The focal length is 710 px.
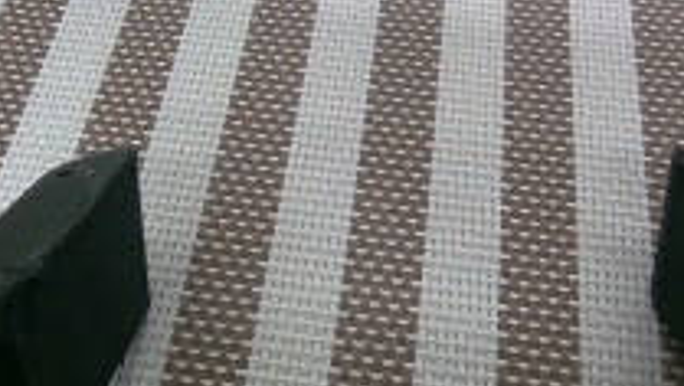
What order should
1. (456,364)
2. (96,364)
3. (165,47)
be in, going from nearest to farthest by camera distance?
(96,364) → (456,364) → (165,47)

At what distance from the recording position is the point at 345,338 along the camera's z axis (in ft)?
0.33

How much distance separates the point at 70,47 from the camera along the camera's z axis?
0.12m

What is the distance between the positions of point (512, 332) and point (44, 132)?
8.0 centimetres

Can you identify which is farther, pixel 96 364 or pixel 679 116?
pixel 679 116

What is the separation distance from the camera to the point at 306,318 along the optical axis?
10.3cm

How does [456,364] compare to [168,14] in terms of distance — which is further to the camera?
[168,14]

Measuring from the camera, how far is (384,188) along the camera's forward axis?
11.2 centimetres

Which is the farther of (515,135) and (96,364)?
(515,135)

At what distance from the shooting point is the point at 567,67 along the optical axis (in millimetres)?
122

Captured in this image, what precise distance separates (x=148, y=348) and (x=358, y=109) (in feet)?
0.16

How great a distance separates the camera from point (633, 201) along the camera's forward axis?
111 mm

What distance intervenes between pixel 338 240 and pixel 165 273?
1.02 inches

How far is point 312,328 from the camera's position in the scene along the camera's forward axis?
102 millimetres

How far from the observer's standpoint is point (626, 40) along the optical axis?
0.408 feet

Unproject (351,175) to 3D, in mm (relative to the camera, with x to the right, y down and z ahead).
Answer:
(2, -3, 113)

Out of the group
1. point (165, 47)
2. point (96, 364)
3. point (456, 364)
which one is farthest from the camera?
point (165, 47)

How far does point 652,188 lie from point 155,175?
7.8 centimetres

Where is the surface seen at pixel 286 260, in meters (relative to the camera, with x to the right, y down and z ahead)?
(-0.008, 0.010, 0.106)

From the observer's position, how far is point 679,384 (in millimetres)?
98

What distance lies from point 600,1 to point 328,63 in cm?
5.2

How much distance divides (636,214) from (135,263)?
7.4 cm

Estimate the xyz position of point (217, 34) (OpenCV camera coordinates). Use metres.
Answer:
(-0.022, -0.028, 0.125)
